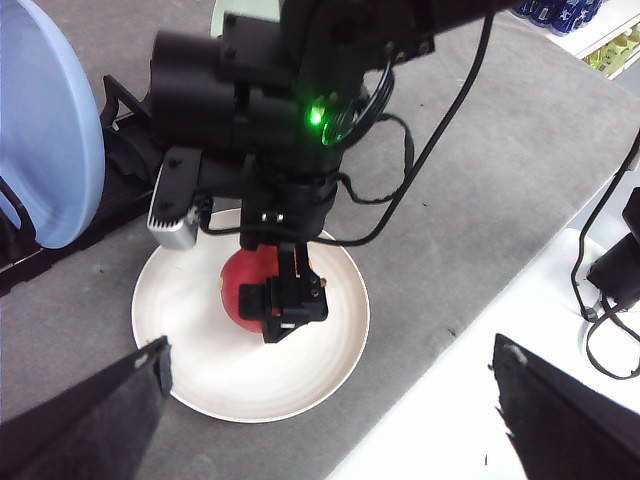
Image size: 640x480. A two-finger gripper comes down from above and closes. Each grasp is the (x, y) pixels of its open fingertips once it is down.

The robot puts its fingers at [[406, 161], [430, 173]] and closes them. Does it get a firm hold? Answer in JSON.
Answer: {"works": true}

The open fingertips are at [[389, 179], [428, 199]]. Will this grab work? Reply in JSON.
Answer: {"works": false, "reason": "off_balance"}

